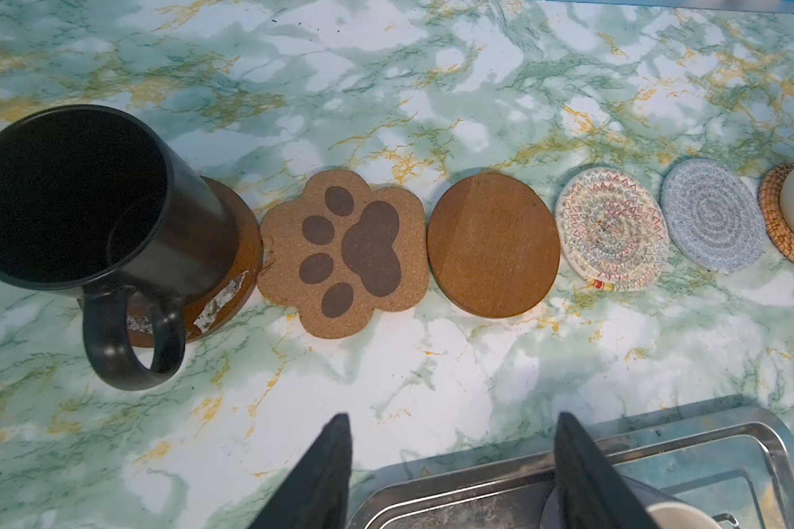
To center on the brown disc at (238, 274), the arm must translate left.
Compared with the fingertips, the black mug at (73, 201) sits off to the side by 20.5 cm to the left.
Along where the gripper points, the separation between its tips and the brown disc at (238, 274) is 15.7 cm.
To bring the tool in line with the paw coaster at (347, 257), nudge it left.
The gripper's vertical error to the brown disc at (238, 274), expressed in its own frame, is 6.5 cm down.
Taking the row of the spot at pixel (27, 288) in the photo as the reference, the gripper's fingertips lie below it.
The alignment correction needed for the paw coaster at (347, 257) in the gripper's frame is 7.3 cm to the left and 6.8 cm down.
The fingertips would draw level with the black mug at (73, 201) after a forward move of 13.0 cm.
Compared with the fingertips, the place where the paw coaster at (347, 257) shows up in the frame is higher.
